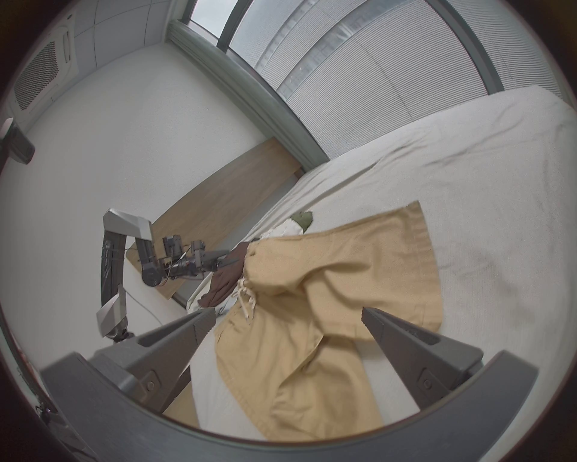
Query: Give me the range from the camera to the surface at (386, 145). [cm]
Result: ~59.3 centimeters
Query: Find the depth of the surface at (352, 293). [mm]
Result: ~184 millimeters
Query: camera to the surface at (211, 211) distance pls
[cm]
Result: ~97.0 centimeters
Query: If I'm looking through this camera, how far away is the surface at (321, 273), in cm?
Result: ~23.0 centimeters
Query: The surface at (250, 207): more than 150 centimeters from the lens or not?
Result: No
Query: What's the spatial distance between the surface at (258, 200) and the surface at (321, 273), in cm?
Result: ~100.6 centimeters
